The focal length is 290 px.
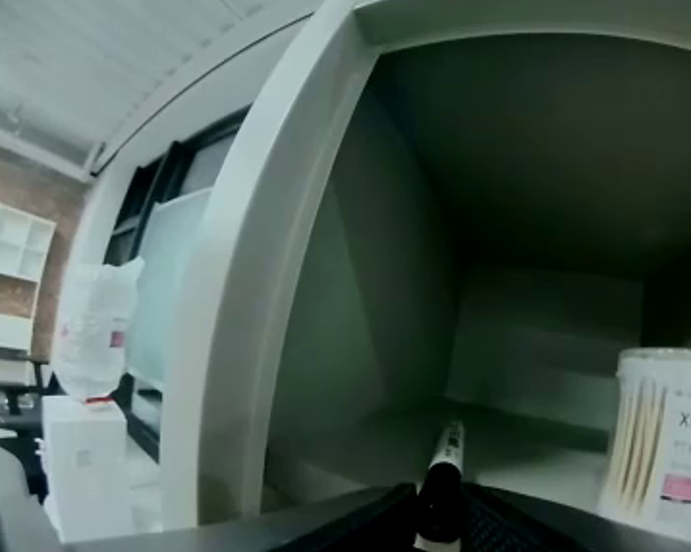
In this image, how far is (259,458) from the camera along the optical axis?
0.097 metres

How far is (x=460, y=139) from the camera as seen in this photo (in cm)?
21.1

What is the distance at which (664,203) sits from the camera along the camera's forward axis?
0.508 ft

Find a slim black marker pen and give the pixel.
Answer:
(444, 458)

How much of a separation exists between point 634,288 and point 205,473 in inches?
19.84

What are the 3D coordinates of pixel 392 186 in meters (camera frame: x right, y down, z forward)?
(0.034, -0.070, 0.226)

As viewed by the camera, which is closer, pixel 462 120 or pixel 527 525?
pixel 527 525

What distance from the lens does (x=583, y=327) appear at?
317mm

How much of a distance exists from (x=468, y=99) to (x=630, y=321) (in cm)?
37.9

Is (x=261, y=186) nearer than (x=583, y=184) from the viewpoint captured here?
Yes

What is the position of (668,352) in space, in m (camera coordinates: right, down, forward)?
(0.116, 0.023, 0.062)

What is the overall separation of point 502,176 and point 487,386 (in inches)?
11.73

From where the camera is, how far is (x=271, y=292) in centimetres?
10.5

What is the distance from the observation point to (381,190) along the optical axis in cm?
21.3

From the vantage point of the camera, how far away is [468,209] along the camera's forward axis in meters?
0.304

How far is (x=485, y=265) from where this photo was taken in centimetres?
42.7

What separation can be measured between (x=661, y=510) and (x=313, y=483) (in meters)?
0.145

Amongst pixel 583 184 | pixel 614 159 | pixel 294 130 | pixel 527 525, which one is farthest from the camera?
pixel 583 184
